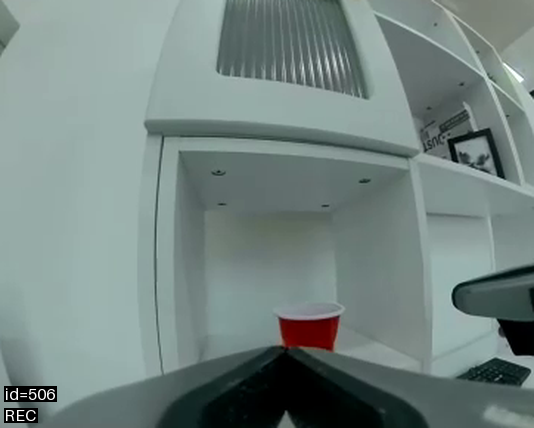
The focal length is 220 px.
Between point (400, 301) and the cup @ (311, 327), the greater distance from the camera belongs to point (400, 301).
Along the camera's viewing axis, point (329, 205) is 15.2 inches out.
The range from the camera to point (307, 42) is 9.5 inches.
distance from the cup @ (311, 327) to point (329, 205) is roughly 9.7 inches
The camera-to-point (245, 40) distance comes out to 8.9 inches.
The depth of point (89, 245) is 17.2 inches.
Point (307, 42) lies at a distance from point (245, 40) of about 3.0 inches.
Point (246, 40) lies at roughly 8.9 inches from the camera.
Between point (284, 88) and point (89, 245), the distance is 20.4 inches.
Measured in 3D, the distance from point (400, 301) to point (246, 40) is 14.3 inches.
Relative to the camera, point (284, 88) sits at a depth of 8.2 inches.
